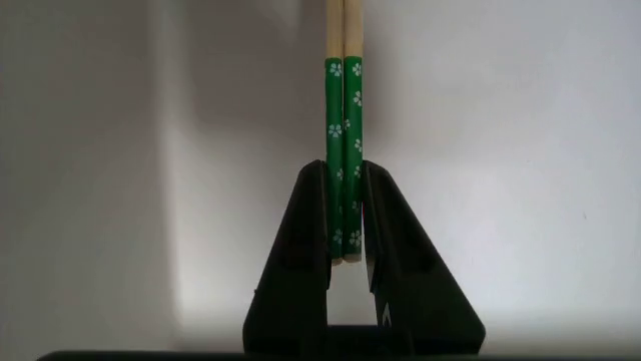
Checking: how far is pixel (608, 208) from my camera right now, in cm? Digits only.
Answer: 16.6
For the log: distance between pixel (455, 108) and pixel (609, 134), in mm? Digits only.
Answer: 76
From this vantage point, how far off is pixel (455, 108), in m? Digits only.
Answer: 0.153
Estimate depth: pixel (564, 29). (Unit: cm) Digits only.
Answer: 14.0
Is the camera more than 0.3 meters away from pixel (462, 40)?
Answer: No
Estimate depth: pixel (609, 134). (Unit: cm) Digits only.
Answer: 15.4
